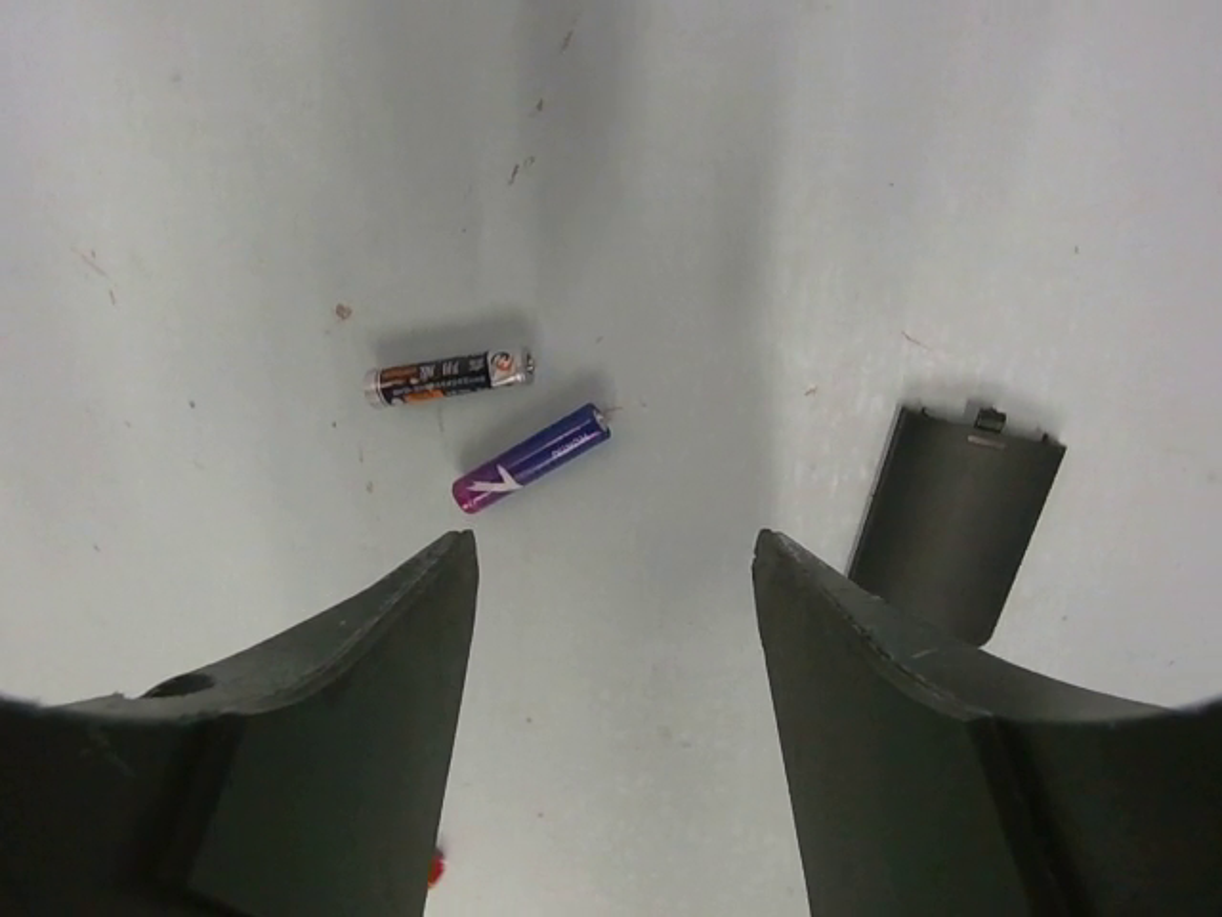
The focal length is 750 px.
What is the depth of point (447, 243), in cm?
18.4
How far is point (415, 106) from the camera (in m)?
0.176
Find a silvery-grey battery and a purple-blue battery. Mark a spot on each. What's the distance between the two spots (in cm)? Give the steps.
Silvery-grey battery: pixel (485, 371), depth ≈ 18.2 cm
Purple-blue battery: pixel (575, 434), depth ≈ 18.4 cm
Gap across the image ≈ 2.7 cm
Depth gap = 18.4 - 18.2 = 0.2 cm
Total distance = √(gap across the image² + depth gap²) = √(2.7² + 0.2²) = 2.7 cm
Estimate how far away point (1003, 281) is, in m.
0.171
